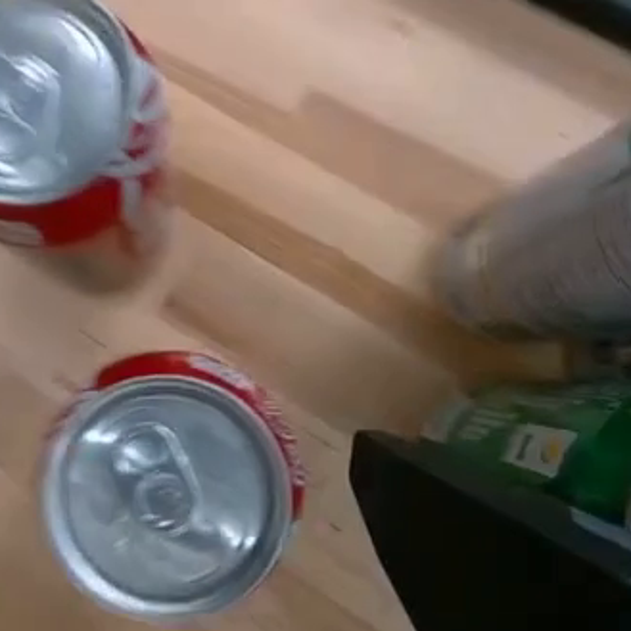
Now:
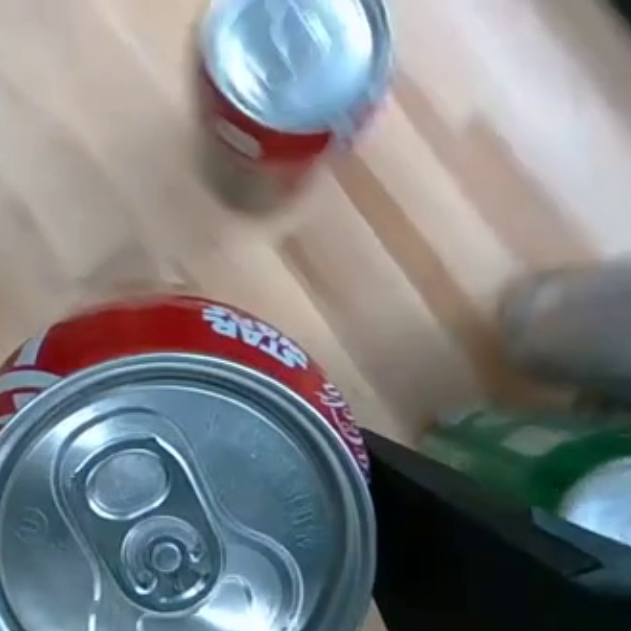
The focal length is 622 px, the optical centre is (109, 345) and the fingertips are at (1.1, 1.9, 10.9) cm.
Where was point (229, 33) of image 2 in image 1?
out of view
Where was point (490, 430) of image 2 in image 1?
[486, 443]
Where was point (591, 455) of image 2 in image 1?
out of view
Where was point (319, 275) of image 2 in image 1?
[218, 326]
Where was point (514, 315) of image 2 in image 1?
[449, 282]
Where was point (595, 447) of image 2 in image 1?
[629, 430]
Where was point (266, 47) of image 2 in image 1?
out of view
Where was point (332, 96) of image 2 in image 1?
[89, 137]
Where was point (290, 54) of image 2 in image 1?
[16, 108]
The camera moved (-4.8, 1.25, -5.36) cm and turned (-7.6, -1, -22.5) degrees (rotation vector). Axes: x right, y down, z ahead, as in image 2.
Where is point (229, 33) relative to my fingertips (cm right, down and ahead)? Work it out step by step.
In image 1: out of view, so can't triangulate
Depth by eye ≈ 19.2 cm
Right of the camera = (x - centre x) × depth / focal length = (229 - 109) × 19.2 / 622 = 3.7 cm
Down from the camera = (y - centre y) × depth / focal length = (33 - 345) × 19.2 / 622 = -9.6 cm
From the fingertips = (right, down, depth) - fingertips = (3.7, -9.6, 19.2) - (1.1, 1.9, 10.9) = (2.6, -11.5, 8.3) cm
Is that point where the fingertips would close? no
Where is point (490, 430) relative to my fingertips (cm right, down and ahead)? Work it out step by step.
In image 1: (486, 443)
Lens distortion: small
Without the rotation = (486, 443) rotated by (7.6, 1, 22.5) degrees = (441, 498)
Parallax in y = 498 - 430 = 68 px
Pixels from centre = 498 - 345 = 153 px
Depth = (focal length × move down - pixels from centre × move ahead) / parallax = (622 × 1.25 - 153 × (-5.36)) / 68 = (777.5 - (-820.08)) / 68 = 1597.58 / 68 = 23.5 cm
Right of the camera = (x - centre x) × depth / focal length = (490 - 109) × 23.5 / 622 = 14.4 cm
Down from the camera = (y - centre y) × depth / focal length = (430 - 345) × 23.5 / 622 = 3.2 cm
From the fingertips = (right, down, depth) - fingertips = (14.4, 3.2, 23.5) - (1.1, 1.9, 10.9) = (13.3, 1.3, 12.6) cm
Is that point where the fingertips would close? no
